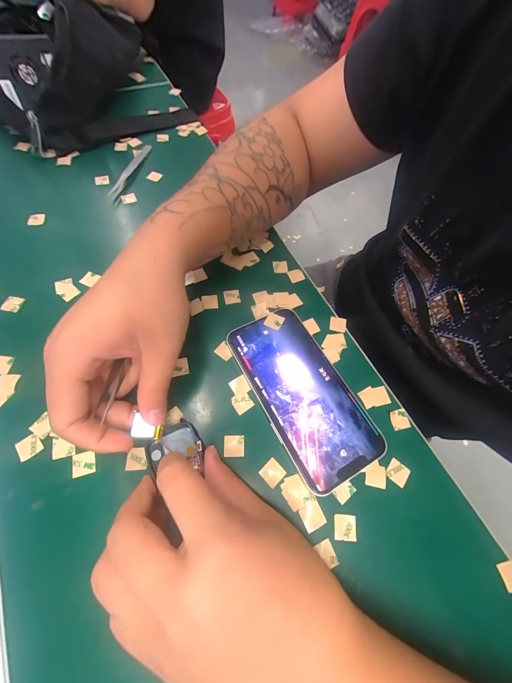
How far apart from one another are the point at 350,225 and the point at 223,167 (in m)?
1.384

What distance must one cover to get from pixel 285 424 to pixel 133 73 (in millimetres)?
610

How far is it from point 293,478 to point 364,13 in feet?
9.350

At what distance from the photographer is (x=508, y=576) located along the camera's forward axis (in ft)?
0.585

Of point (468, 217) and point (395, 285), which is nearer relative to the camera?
point (468, 217)

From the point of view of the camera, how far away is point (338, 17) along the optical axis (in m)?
1.862

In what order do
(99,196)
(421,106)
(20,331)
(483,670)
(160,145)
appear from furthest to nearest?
(160,145)
(99,196)
(20,331)
(421,106)
(483,670)

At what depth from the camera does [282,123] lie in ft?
0.873

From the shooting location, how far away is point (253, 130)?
25.1cm

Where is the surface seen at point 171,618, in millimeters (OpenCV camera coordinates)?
(-34, 111, 106)

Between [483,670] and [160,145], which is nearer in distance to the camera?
[483,670]

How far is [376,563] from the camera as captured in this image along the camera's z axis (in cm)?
17.7

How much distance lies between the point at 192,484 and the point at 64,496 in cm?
11.6

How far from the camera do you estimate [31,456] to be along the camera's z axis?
189 mm

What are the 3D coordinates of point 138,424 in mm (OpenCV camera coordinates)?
(-81, 57, 183)

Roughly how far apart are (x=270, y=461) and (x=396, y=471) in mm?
97

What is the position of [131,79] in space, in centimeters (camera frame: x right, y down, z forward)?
(-21.2, -44.7, 45.3)

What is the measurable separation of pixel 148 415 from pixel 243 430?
74mm

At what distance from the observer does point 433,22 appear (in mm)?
174

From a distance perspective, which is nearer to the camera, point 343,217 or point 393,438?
point 393,438

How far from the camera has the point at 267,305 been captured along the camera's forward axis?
0.844 ft

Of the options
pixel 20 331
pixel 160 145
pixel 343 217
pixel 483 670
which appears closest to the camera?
pixel 483 670

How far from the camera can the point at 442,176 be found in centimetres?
19.0
